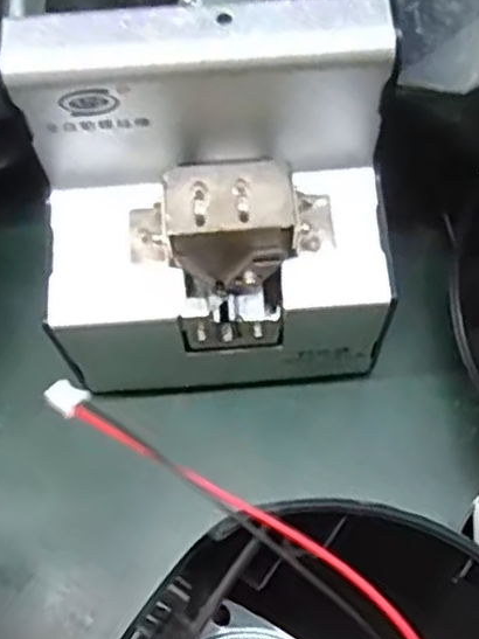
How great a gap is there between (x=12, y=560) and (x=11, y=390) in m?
0.07

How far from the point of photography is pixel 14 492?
1.114 feet

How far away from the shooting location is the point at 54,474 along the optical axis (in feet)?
1.11

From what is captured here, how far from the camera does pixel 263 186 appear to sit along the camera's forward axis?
0.28m

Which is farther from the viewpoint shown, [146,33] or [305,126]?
[305,126]

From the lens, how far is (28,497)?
33.8 cm

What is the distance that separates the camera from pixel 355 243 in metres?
0.29

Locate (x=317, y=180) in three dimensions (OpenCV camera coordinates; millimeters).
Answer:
(29, -51, 299)

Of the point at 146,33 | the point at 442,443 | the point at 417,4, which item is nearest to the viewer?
the point at 146,33

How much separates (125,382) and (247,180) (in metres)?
0.11

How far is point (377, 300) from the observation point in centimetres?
28.5

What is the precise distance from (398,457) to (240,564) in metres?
0.20

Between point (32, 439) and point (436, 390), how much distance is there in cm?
17.5

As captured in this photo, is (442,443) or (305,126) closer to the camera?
(305,126)

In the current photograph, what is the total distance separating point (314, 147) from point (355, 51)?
60mm

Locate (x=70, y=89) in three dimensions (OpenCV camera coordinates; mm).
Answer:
(-53, -72, 255)

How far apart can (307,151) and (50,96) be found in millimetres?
100

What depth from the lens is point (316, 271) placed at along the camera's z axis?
0.951ft

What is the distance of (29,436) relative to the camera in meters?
0.35

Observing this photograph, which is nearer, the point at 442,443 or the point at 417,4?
the point at 417,4

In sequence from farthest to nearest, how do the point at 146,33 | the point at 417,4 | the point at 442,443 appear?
1. the point at 442,443
2. the point at 417,4
3. the point at 146,33

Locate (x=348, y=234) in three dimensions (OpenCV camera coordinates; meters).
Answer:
(0.040, -0.031, 0.294)

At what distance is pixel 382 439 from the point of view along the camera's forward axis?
0.35m
